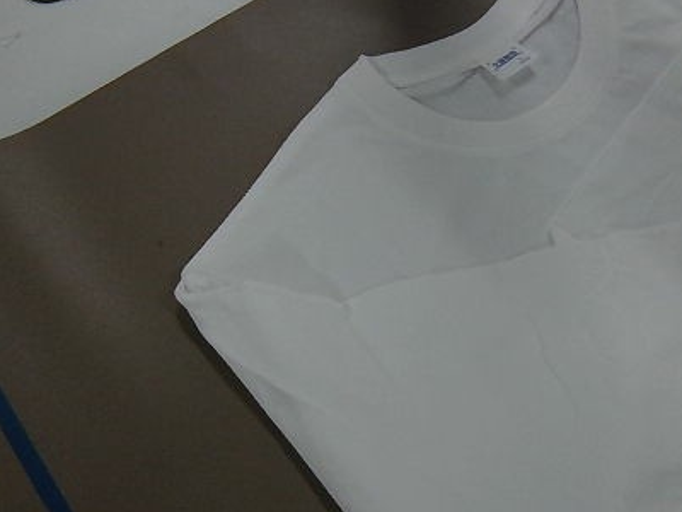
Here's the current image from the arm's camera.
(1) In this picture, how far from the camera is pixel (244, 253)?
[A] 77.4 cm
[B] 215.0 cm
[C] 129.0 cm
[D] 46.4 cm
Solution: D
(2) In this picture, how far from the camera is the neck label at (508, 62)?
[A] 94.5 cm
[B] 175.0 cm
[C] 51.1 cm
[D] 323.9 cm
Solution: C
(3) In this picture, how far from the camera is the chest at (517, 330)?
[A] 43.6 cm
[B] 30.6 cm
Solution: A
(4) In this picture, how far from the camera is pixel (493, 5)?
[A] 52.9 cm
[B] 29.3 cm
Solution: A
